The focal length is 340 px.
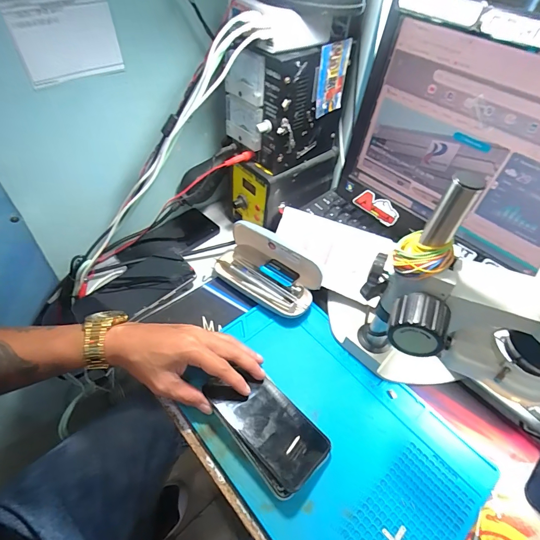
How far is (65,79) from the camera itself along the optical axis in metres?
0.374

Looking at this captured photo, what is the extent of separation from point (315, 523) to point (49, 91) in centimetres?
53.8

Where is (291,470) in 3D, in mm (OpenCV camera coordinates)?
(22, 201, 342)

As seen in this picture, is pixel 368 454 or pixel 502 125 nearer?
pixel 502 125

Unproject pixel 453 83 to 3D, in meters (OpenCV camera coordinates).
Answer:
(0.195, -0.198, 0.361)

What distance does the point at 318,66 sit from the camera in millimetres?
424

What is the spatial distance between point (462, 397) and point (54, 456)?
59.5 centimetres

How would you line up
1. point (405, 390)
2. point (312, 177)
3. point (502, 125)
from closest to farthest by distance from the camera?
point (502, 125)
point (405, 390)
point (312, 177)

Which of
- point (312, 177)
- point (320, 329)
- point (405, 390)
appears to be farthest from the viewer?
point (312, 177)

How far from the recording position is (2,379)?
0.359 m

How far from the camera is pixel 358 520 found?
0.341 m

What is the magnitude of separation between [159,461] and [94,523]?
0.428 feet

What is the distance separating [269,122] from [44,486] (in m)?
0.588

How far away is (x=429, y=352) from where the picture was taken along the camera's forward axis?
0.313 metres

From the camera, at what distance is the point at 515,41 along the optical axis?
31.2cm

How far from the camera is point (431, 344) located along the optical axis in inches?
12.06

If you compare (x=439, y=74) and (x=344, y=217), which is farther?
(x=344, y=217)

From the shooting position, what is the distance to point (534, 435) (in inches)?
16.06

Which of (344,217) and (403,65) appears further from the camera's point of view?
(344,217)

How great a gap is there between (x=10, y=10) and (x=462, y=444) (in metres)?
0.638

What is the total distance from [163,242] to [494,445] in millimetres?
546

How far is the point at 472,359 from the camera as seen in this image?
35.0 cm

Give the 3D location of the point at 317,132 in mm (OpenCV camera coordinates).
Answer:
(69, -200, 496)
